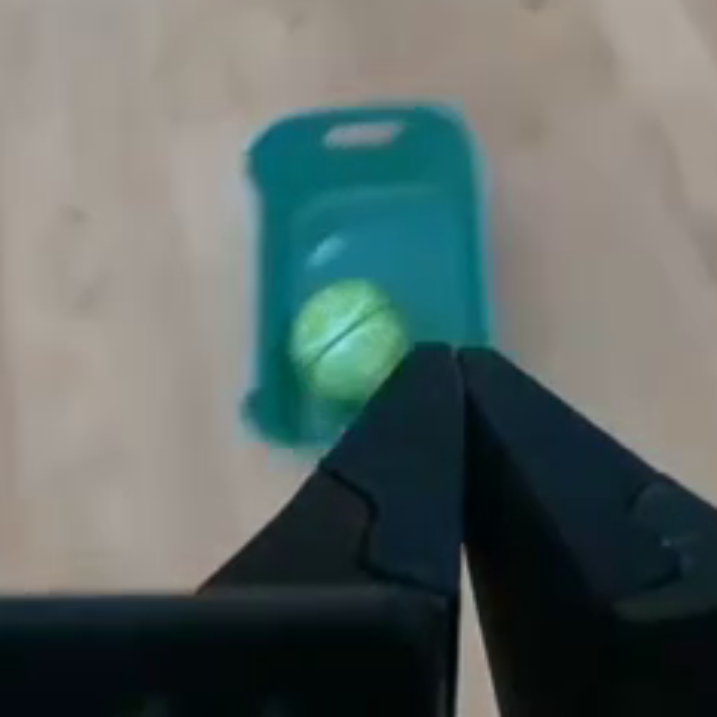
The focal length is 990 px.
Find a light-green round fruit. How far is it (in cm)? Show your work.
Position in the image: (349, 334)
Edges: (305, 387), (383, 298)
Apparent span = √((383 − 305)² + (387 − 298)²) = 118 px
Real span ≈ 5.0 cm
Distance from the camera = focal length × real span ÷ apparent span = 990 × 5.0 ÷ 118 = 41.9 cm
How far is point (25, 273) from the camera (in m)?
0.494
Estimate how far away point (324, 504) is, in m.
0.070
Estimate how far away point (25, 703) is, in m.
0.036
